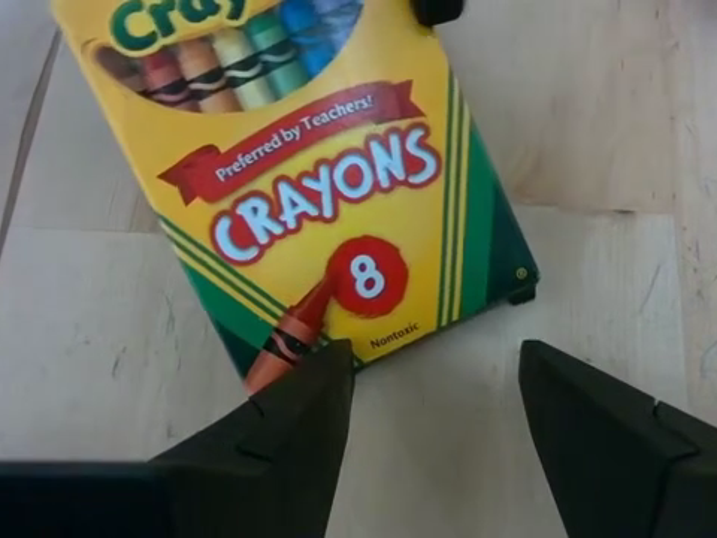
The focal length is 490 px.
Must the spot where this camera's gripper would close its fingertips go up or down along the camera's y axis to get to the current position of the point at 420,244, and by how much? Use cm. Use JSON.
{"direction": "up", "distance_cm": 2.5}

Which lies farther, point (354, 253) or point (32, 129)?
point (32, 129)

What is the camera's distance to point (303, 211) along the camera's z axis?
9.9 centimetres

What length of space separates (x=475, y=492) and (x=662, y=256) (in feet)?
0.227

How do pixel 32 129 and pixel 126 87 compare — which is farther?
pixel 32 129

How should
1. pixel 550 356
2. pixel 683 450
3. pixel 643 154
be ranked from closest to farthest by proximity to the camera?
1. pixel 683 450
2. pixel 550 356
3. pixel 643 154

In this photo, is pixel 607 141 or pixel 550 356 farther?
pixel 607 141

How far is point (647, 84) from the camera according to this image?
0.119 metres

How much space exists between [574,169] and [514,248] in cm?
3.0

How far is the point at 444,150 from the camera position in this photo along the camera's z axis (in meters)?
0.099

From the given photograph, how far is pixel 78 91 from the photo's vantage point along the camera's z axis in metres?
0.134

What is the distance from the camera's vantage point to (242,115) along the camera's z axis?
9.8 centimetres

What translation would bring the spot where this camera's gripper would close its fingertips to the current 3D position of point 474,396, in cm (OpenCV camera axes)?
(0.7, 0.8, -0.3)

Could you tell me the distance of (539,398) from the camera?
0.093 metres

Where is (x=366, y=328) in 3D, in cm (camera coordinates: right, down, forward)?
(0.2, 1.2, 10.2)

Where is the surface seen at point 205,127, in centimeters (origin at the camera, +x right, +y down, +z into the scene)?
(-3.0, -2.8, 9.8)

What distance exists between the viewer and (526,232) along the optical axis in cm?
11.3

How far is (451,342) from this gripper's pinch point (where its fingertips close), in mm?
4

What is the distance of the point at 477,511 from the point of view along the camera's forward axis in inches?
3.95

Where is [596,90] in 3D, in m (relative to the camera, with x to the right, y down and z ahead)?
(0.061, -0.046, 0.119)

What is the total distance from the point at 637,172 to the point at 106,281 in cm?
13.2

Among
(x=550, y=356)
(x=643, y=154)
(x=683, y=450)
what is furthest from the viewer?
(x=643, y=154)

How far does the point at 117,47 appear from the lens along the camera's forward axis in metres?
0.097

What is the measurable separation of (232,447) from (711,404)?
0.333ft

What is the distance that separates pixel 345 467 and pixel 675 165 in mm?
106

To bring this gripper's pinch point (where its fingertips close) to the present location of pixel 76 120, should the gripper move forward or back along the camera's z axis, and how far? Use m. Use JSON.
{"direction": "forward", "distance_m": 0.024}

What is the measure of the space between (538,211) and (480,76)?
39 millimetres
